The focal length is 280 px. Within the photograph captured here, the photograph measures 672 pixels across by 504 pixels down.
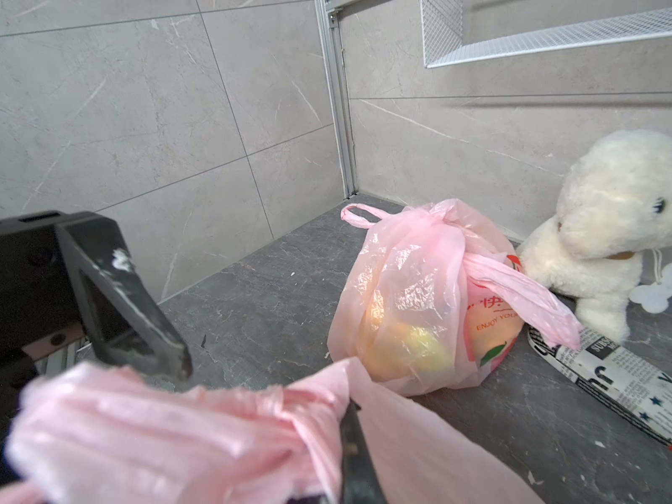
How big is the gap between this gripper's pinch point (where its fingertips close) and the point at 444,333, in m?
0.188

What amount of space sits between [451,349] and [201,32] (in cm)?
65.6

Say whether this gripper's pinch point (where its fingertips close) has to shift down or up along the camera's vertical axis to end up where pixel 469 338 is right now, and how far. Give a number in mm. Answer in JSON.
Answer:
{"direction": "down", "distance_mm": 29}

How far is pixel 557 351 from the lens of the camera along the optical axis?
0.996 feet

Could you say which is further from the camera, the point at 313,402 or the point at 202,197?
the point at 202,197

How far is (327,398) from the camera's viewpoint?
81 millimetres

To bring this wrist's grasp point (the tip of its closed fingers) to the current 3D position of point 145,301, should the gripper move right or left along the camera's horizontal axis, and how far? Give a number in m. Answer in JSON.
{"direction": "left", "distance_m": 0.080}

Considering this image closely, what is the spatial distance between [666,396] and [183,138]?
76.5 cm

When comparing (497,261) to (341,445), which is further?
(497,261)

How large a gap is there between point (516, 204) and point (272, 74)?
0.574 metres

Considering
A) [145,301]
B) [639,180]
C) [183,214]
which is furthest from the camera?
[183,214]

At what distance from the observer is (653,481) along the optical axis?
0.233m

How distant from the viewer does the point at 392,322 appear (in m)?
0.287

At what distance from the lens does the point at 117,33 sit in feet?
1.552

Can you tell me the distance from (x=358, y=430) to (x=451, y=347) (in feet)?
0.676

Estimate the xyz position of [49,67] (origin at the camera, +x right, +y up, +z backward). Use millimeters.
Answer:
(-439, 264, -442)

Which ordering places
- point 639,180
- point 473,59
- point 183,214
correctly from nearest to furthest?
point 639,180 < point 473,59 < point 183,214

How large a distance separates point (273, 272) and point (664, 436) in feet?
1.794

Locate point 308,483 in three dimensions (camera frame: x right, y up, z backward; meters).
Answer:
(-0.006, -0.047, -0.061)

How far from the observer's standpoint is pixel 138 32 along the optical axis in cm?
48.9

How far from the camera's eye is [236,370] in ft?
1.340

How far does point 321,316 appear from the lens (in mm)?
460

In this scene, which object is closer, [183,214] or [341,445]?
[341,445]

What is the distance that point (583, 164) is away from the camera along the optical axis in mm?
271

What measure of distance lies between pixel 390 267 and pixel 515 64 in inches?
15.31

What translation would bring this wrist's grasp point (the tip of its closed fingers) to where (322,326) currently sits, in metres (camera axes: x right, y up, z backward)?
(-0.023, -0.059, -0.347)

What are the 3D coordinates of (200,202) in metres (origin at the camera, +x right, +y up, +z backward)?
(-0.302, 0.103, -0.636)
